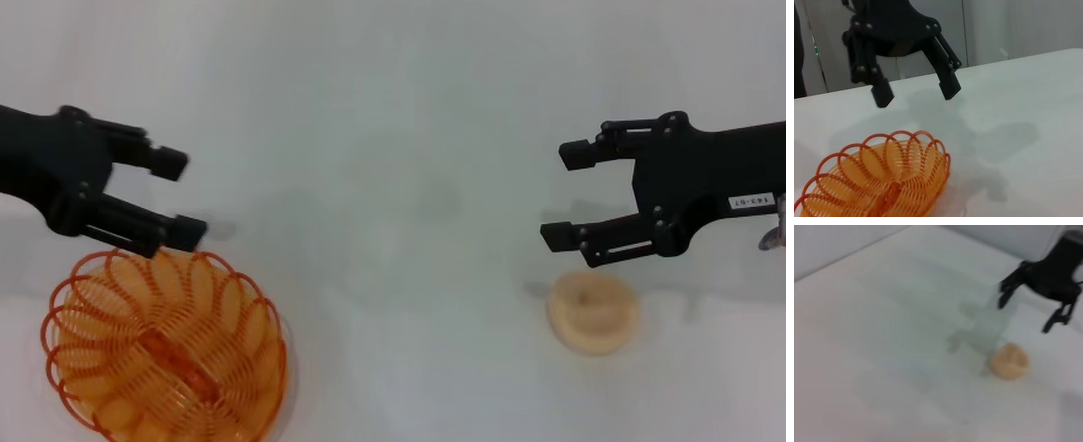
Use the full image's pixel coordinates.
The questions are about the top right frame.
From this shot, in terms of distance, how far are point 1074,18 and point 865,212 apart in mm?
838

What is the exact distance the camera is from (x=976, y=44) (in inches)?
80.40

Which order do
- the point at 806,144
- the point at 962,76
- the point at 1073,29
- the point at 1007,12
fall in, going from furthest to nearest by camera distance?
the point at 1007,12
the point at 1073,29
the point at 962,76
the point at 806,144

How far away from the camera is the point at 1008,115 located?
63.7 cm

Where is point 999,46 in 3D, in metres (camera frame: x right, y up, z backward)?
(0.249, 0.251, -1.719)

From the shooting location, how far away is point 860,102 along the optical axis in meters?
0.715

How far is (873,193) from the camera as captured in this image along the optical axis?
0.464 metres

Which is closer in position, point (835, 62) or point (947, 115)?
point (947, 115)

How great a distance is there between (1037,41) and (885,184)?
99.1cm

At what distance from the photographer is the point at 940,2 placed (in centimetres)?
205.3

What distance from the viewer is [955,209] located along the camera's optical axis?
1.527 ft

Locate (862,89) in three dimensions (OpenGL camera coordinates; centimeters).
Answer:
(-13.4, 3.3, -76.0)

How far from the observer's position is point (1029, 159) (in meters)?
0.535

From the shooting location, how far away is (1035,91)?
70.1 cm

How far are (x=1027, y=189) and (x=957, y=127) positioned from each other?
6.52 inches

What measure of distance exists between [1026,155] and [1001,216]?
0.385 feet

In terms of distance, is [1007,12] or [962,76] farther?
[1007,12]
